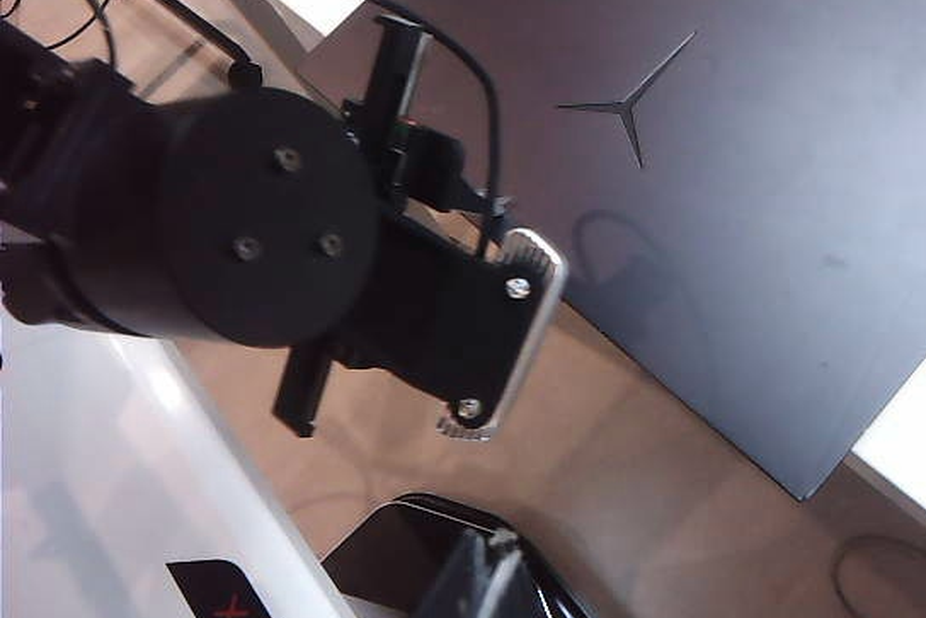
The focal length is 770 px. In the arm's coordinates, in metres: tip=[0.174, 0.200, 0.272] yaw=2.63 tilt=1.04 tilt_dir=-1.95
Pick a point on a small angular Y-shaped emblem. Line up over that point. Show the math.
Small angular Y-shaped emblem: at (628, 106)
Spot straight below the gripper: (670, 604)
Error right in the picture ≈ -0.007 m
Error up in the picture ≈ 0.225 m
Picture right, in the arm's axes = (cos(yaw), sin(yaw)) = (cos(2.63), sin(2.63)) = (-0.872, 0.490)
Picture up, in the arm's axes = (-sin(yaw), cos(yaw)) = (-0.490, -0.872)
Move = error right × picture right + error up × picture up = -0.007 × (-0.872, 0.490) + 0.225 × (-0.490, -0.872) = (-0.104, -0.200) m
Goal = tip + move = (0.174, 0.200) + (-0.104, -0.200) = (0.070, 0.000) m
Distance to move = √((-0.104)² + (-0.200)²) = 0.225 m
Lined up already (within 0.02 m)? 0.225 ≥ 0.02, so no
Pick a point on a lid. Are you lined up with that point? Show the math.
Lid: at (802, 152)
Spot straight below the gripper: (670, 604)
Error right in the picture ≈ 0.072 m
Error up in the picture ≈ 0.188 m
Picture right, in the arm's axes = (cos(yaw), sin(yaw)) = (cos(2.63), sin(2.63)) = (-0.872, 0.490)
Picture up, in the arm's axes = (-sin(yaw), cos(yaw)) = (-0.490, -0.872)
Move = error right × picture right + error up × picture up = 0.072 × (-0.872, 0.490) + 0.188 × (-0.490, -0.872) = (-0.155, -0.129) m
Goal = tip + move = (0.174, 0.200) + (-0.155, -0.129) = (0.019, 0.071) m
Distance to move = √((-0.155)² + (-0.129)²) = 0.202 m
Lined up (within 0.02 m)? 0.202 ≥ 0.02, so no
